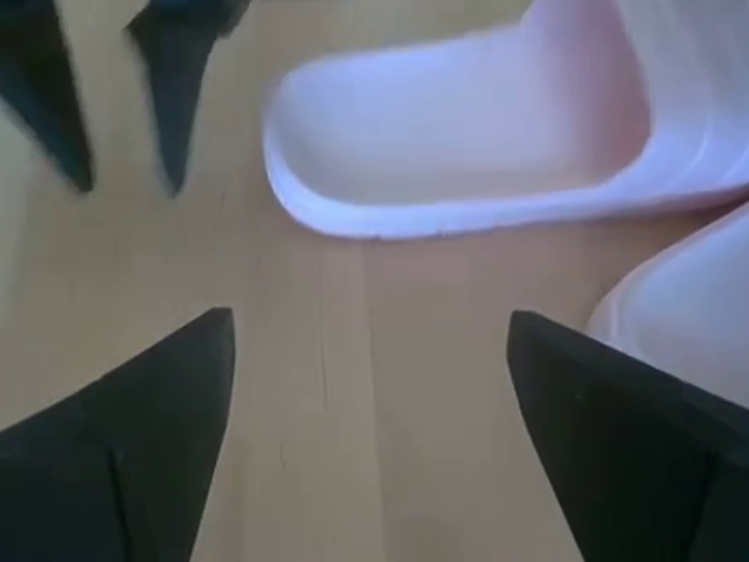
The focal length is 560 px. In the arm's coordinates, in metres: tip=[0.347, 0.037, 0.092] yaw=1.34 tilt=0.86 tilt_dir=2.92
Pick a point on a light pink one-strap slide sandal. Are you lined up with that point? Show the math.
Light pink one-strap slide sandal: pixel (550, 100)
Going straight down, the gripper lands at: (356, 441)
Gap right in the image ≈ 0.089 m
Gap up in the image ≈ 0.142 m
Image right, in the arm's axes = (cos(yaw), sin(yaw)) = (cos(1.34), sin(1.34)) = (0.229, 0.973)
Image up, in the arm's axes = (-sin(yaw), cos(yaw)) = (-0.973, 0.229)
Move = gap right × image right + gap up × image up = 0.089 × (0.229, 0.973) + 0.142 × (-0.973, 0.229) = (-0.118, 0.119) m
Target = tip + move = (0.347, 0.037) + (-0.118, 0.119) = (0.229, 0.156) m
Distance to move = √((-0.118)² + 0.119²) = 0.168 m
Lined up (within 0.02 m)? 0.168 ≥ 0.02, so no
